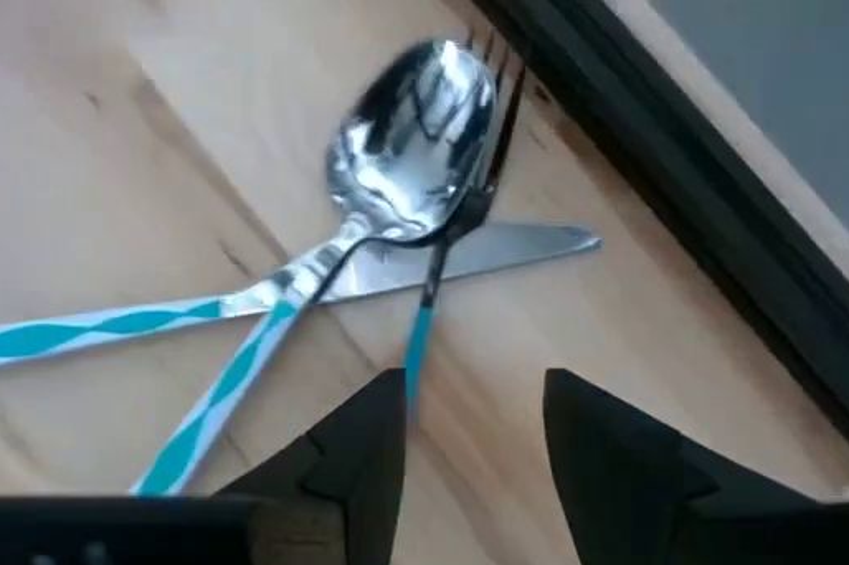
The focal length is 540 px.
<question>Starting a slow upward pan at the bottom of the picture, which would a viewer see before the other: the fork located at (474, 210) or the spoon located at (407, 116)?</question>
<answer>the fork</answer>
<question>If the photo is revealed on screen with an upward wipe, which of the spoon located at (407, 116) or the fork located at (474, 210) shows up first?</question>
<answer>the fork</answer>
